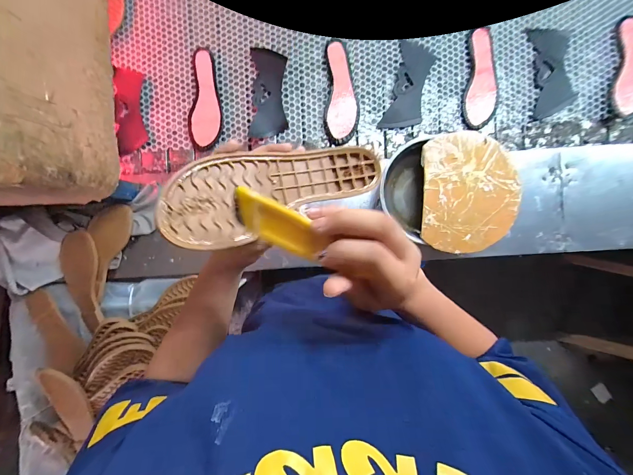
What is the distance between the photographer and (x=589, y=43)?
645 mm

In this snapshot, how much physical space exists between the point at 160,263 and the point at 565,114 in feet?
3.368

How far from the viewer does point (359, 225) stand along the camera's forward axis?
0.188 metres

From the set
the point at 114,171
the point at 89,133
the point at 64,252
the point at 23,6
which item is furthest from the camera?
the point at 64,252

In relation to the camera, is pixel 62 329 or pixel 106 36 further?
pixel 62 329

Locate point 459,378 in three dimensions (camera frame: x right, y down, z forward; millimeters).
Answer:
(119, 117, 231)

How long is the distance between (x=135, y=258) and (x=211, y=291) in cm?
43.8

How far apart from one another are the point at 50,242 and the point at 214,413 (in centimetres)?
67.2

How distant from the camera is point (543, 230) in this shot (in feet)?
2.103

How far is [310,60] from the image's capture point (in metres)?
0.659

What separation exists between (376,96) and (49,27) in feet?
1.968

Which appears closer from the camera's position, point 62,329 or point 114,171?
point 114,171

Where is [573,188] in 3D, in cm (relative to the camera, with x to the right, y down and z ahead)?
(59.7, -11.5, 64.2)

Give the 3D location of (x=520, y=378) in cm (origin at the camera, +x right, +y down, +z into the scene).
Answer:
(21.0, 14.5, 28.5)

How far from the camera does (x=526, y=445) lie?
0.192 metres

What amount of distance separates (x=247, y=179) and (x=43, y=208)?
1.959ft

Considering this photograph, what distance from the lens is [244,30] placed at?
0.670m

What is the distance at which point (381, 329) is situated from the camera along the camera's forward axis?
0.267m

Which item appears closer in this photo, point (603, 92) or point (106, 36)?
point (106, 36)

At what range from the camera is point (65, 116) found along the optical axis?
43.6cm

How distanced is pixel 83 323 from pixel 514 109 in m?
1.141

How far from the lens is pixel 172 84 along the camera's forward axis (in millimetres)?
667

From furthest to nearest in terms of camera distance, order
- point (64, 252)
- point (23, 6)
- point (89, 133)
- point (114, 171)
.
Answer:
point (64, 252) > point (114, 171) > point (89, 133) > point (23, 6)
